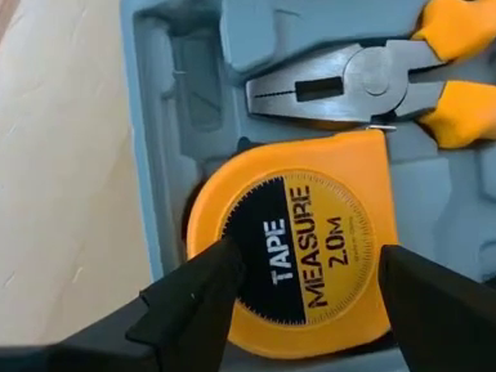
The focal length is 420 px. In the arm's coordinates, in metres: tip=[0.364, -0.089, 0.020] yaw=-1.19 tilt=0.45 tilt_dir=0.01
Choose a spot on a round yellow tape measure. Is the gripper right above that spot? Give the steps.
Round yellow tape measure: pixel (293, 243)
Spot straight below the gripper: (315, 261)
Gap right in the picture ~ -0.006 m
Gap up in the picture ~ 0.006 m
Picture right, in the arm's axes = (cos(yaw), sin(yaw)) = (cos(-1.19), sin(-1.19)) = (0.372, -0.928)
Picture up, in the arm's axes = (-sin(yaw), cos(yaw)) = (0.928, 0.372)
Move = gap right * picture right + gap up * picture up = -0.006 * (0.372, -0.928) + 0.006 * (0.928, 0.372) = (0.003, 0.008) m
New position = tip + move = (0.364, -0.089) + (0.003, 0.008) = (0.367, -0.081) m
Distance to move = sqrt(0.003**2 + 0.008**2) = 0.009 m
Lined up (within 0.02 m)? 0.009 < 0.02, so yes
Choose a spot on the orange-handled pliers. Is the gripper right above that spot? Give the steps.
Orange-handled pliers: pixel (472, 111)
Spot straight below the gripper: (315, 261)
Gap right in the picture ~ 0.047 m
Gap up in the picture ~ 0.043 m
Picture right, in the arm's axes = (cos(yaw), sin(yaw)) = (cos(-1.19), sin(-1.19)) = (0.372, -0.928)
Picture up, in the arm's axes = (-sin(yaw), cos(yaw)) = (0.928, 0.372)
Move = gap right * picture right + gap up * picture up = 0.047 * (0.372, -0.928) + 0.043 * (0.928, 0.372) = (0.057, -0.028) m
New position = tip + move = (0.364, -0.089) + (0.057, -0.028) = (0.421, -0.117) m
Distance to move = sqrt(0.057**2 + (-0.028)**2) = 0.064 m
Lined up (within 0.02 m)? 0.064 >= 0.02, so no
